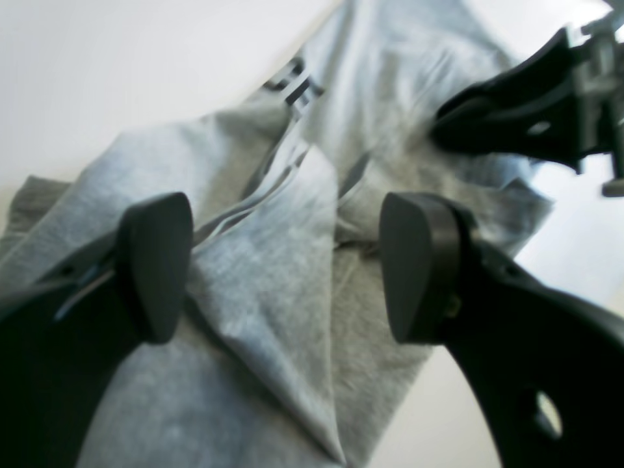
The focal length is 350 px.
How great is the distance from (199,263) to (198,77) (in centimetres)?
13.6

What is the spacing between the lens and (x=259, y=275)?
0.18m

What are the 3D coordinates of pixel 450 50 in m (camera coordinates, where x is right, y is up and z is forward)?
(0.114, 0.151, 0.296)

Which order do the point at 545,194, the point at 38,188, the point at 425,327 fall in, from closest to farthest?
the point at 425,327, the point at 38,188, the point at 545,194

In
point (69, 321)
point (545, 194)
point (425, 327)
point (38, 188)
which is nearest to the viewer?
point (69, 321)

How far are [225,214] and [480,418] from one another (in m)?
0.21

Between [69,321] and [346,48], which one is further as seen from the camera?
[346,48]

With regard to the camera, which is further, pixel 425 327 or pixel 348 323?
pixel 348 323

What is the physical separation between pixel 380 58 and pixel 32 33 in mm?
235

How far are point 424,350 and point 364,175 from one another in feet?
0.38

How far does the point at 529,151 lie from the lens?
9.58 inches

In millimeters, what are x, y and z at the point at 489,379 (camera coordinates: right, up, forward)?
(37, -31, 76)

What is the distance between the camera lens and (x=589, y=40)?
21.4 centimetres

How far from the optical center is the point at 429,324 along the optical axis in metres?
0.09

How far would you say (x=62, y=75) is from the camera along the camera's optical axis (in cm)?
20.8

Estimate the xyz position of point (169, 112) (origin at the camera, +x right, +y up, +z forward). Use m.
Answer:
(-0.091, 0.077, 0.220)

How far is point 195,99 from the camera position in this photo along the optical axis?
0.23 m

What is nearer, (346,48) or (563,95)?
(563,95)

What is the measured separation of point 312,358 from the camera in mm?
192

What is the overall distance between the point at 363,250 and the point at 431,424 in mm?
115

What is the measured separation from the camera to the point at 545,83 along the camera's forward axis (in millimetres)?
244

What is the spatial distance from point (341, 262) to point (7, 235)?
0.18 m

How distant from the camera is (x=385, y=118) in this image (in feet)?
0.85
